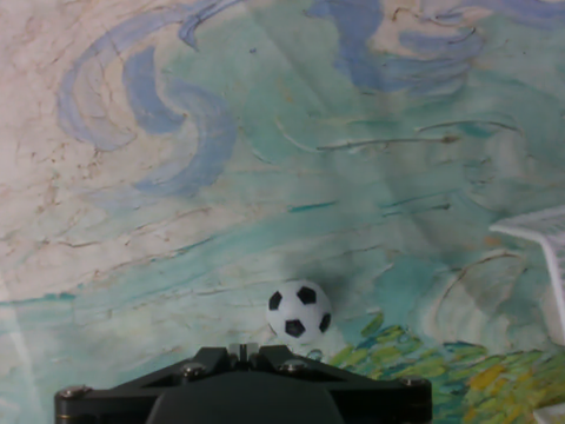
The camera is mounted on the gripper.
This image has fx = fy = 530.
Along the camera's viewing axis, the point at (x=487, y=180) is 0.298 m out.
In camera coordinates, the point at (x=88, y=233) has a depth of 0.297 m.
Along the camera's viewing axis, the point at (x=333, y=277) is 0.300 m out.
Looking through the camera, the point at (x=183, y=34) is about 0.292 m away.
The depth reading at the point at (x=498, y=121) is 0.296 m.
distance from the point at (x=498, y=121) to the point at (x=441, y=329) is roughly 0.118 m
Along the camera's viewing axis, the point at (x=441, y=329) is 0.302 m out.
